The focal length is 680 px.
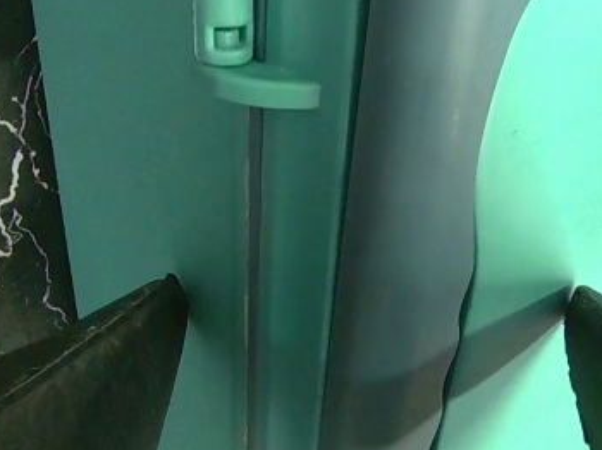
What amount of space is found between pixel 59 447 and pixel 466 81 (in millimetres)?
74

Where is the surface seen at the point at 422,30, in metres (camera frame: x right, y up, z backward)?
(0.015, 0.024, -0.080)

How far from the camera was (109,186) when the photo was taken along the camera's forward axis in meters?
0.166

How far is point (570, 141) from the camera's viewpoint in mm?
109

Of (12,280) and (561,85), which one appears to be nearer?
(561,85)

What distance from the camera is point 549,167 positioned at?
109 mm

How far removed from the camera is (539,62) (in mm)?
94

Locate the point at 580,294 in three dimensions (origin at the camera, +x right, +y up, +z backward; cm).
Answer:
(5.5, -1.4, -12.9)

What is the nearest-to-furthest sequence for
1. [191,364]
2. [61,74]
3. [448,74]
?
1. [448,74]
2. [191,364]
3. [61,74]

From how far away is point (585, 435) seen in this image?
12.5 centimetres

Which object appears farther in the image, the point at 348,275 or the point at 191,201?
the point at 191,201

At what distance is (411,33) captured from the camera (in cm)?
8.1

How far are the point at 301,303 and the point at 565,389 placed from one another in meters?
0.092

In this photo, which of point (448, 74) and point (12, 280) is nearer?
point (448, 74)

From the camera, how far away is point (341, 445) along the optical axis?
117 millimetres

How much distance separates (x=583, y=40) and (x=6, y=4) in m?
0.162

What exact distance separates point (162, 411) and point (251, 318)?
0.034 meters

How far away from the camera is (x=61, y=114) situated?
7.23 inches

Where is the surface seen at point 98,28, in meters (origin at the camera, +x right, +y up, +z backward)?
(-0.042, 0.041, -0.144)

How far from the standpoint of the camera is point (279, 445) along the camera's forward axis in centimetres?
12.6

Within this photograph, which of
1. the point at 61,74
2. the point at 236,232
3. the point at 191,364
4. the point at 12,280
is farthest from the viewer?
the point at 12,280

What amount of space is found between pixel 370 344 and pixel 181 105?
53 mm
